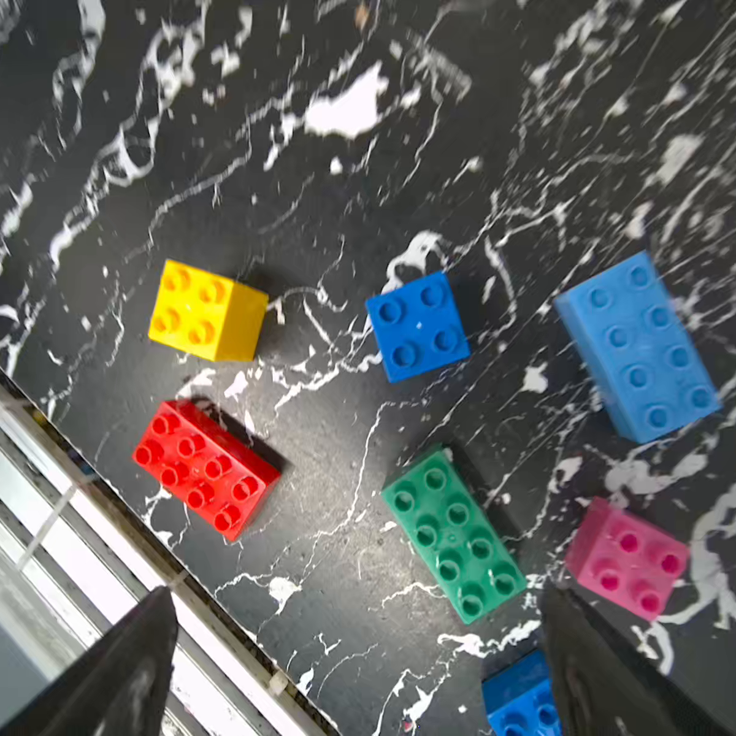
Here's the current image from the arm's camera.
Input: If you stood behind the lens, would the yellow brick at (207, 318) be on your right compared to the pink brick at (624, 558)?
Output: no
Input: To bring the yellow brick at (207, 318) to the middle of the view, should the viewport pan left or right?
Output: left
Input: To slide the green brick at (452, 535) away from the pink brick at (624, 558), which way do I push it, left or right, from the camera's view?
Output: left
